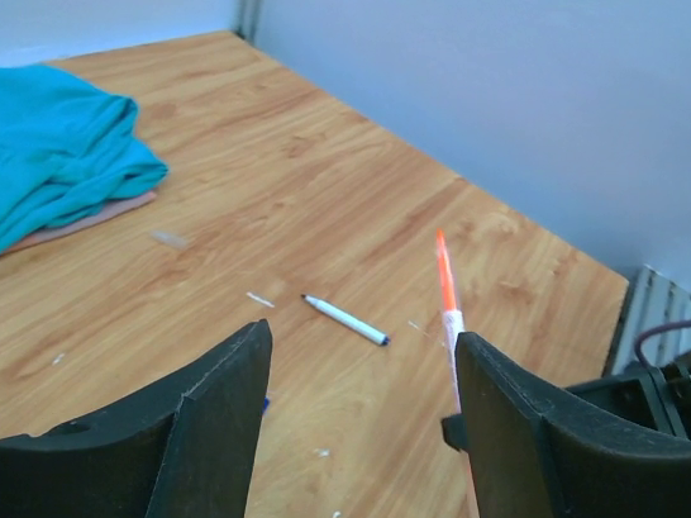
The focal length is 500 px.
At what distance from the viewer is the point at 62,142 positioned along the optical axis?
0.466m

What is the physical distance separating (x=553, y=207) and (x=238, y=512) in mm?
668

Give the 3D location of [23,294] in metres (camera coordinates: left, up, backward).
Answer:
(0.240, -0.027, -0.372)

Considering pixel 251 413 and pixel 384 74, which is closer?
pixel 251 413

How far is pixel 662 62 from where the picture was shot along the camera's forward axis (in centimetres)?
54.5

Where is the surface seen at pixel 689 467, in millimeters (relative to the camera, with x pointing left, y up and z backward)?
(-30, -18, -41)

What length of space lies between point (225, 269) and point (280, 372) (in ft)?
0.377

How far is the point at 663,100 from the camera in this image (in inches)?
22.08

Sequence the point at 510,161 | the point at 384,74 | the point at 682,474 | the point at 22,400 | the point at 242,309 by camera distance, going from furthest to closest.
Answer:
the point at 384,74 > the point at 510,161 > the point at 242,309 > the point at 22,400 > the point at 682,474

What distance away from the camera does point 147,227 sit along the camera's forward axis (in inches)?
17.92

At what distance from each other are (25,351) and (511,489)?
35.8 cm

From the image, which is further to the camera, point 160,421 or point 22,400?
point 22,400

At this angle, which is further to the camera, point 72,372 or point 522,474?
point 72,372

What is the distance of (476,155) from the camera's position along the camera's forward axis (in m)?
0.717

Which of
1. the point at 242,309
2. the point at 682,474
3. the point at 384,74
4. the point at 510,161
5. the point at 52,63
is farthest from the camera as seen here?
the point at 384,74

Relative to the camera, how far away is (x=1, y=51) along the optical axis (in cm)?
56.8

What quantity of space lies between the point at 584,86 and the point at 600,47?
46 mm

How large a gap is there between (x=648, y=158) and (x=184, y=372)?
2.147 feet

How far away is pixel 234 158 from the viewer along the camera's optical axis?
1.862ft

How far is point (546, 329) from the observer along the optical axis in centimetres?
50.9

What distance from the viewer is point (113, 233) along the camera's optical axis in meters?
0.439

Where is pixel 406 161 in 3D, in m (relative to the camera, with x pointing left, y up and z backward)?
(-0.084, 0.132, -0.676)

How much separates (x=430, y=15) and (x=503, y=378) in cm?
67.2
